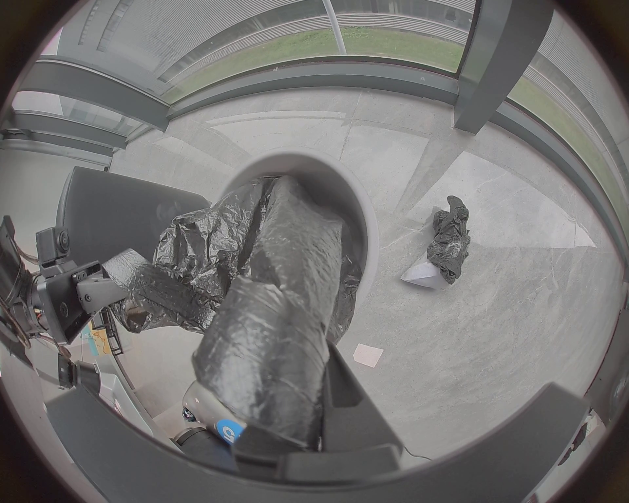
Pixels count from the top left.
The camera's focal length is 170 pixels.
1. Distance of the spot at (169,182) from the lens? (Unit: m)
Roughly 0.649 m.
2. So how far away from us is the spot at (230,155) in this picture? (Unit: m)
Around 0.508 m.
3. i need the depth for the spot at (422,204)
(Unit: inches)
Roughly 13.2 in from the viewpoint.
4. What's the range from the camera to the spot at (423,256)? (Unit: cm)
It's roughly 31.1 cm from the lens.
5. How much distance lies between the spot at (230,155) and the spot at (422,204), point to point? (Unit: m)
~0.611 m
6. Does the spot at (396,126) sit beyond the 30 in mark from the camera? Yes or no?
no
